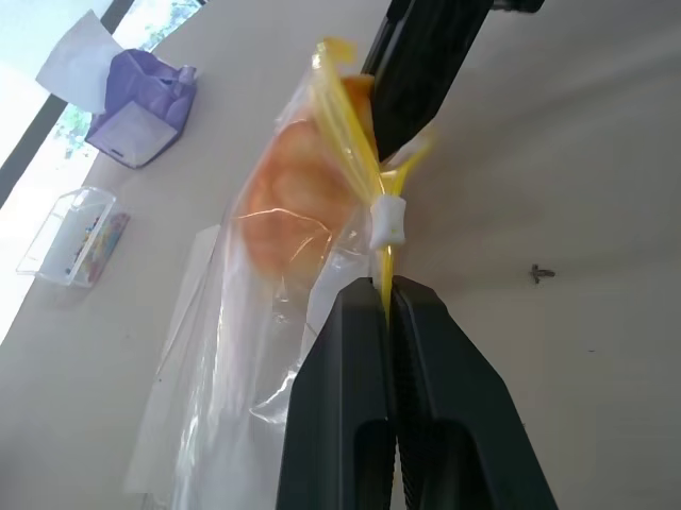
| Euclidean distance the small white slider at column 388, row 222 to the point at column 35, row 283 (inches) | 26.5 |
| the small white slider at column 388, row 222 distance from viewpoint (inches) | 3.6 |
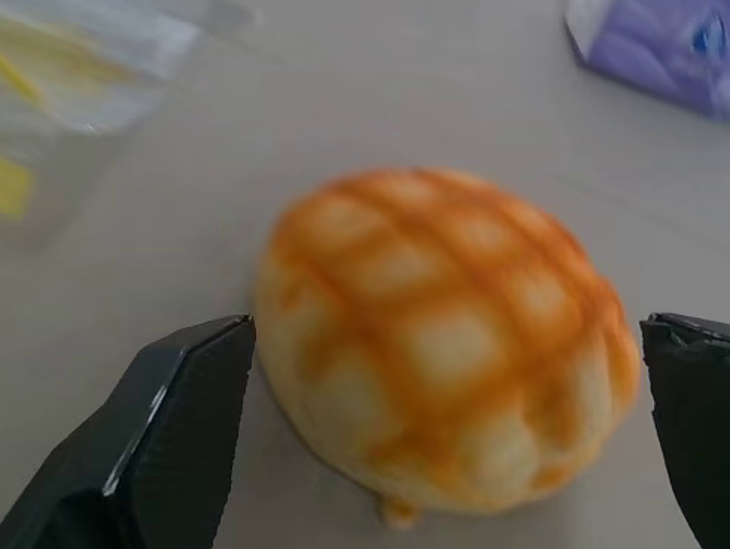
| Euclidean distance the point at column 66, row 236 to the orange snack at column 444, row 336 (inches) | 4.1 |
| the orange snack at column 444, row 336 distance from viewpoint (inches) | 4.5 |
